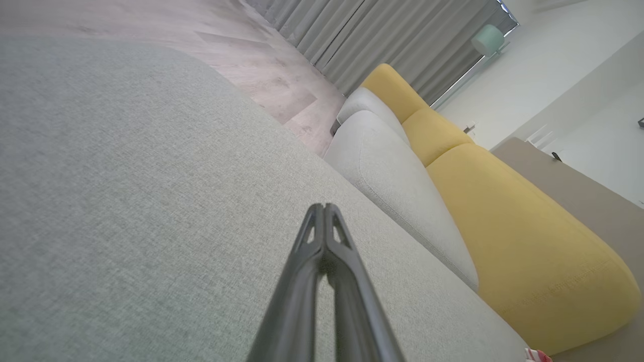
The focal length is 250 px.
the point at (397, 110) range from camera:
2.672 meters.
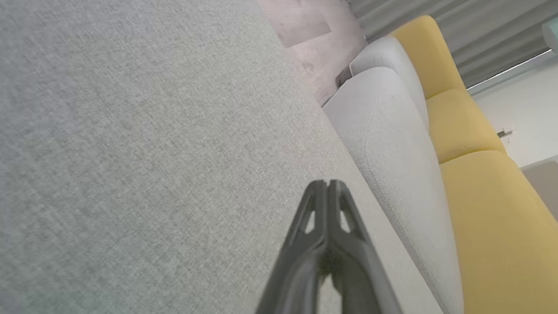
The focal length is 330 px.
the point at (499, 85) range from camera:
2.885 meters.
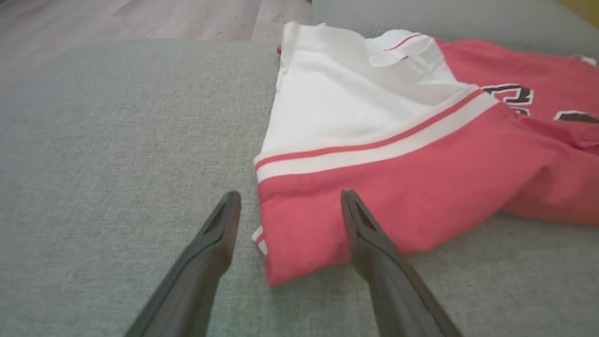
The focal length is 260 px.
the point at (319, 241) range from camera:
0.105 meters.
